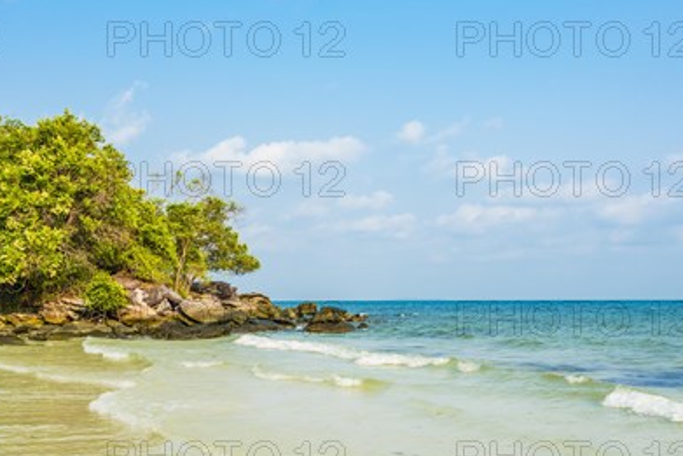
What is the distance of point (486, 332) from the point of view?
4275 centimetres

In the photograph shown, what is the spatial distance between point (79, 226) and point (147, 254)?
230 inches

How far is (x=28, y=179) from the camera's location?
3409 cm

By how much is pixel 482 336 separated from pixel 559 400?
25.0 meters

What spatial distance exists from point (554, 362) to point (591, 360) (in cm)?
153

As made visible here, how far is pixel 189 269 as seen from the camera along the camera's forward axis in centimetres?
4894

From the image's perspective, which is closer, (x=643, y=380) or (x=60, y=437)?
(x=60, y=437)

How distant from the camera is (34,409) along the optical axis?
12.3 metres

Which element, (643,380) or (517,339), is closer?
(643,380)

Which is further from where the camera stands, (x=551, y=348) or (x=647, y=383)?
(x=551, y=348)

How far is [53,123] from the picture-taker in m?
35.7

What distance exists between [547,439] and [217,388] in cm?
764

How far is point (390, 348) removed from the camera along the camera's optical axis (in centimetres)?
3208

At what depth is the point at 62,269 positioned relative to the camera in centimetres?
3576

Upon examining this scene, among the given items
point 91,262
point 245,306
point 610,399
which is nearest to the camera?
point 610,399

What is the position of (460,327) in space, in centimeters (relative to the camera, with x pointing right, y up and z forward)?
(797, -675, 4933)

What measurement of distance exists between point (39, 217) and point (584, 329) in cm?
3150

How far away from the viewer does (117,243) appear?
125 feet

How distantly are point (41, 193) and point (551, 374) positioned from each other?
2529cm

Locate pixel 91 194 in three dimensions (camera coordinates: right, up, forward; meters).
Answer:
(-13.01, 1.73, 36.19)

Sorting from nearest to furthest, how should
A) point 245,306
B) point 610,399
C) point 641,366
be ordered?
point 610,399 < point 641,366 < point 245,306

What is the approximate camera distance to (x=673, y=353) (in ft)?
91.1

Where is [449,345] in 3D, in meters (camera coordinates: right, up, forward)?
(5.01, -5.47, 33.97)
